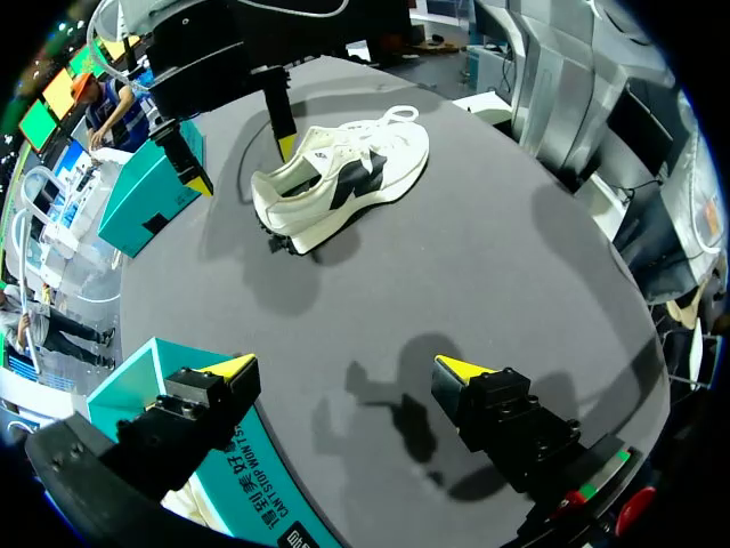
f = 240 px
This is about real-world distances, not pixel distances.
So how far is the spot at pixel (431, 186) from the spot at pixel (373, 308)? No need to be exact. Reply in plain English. The straight-line distance between the spot at pixel (431, 186) and the spot at pixel (373, 308) is 207 millimetres.
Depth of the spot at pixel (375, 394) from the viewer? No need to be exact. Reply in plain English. The spot at pixel (375, 394) is at a depth of 247 millimetres.
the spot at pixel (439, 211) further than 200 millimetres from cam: Yes
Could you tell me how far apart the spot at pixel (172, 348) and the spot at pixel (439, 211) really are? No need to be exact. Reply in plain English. Between the spot at pixel (172, 348) and the spot at pixel (439, 211), the distance is 376 millimetres.
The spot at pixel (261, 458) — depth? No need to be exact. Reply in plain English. Seen from the camera, the spot at pixel (261, 458) lies at a depth of 198 millimetres.
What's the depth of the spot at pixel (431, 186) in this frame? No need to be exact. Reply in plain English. From the viewpoint of this photo, the spot at pixel (431, 186) is 343 millimetres away.
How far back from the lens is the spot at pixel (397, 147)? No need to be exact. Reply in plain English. The spot at pixel (397, 147) sits 303 millimetres from the camera.
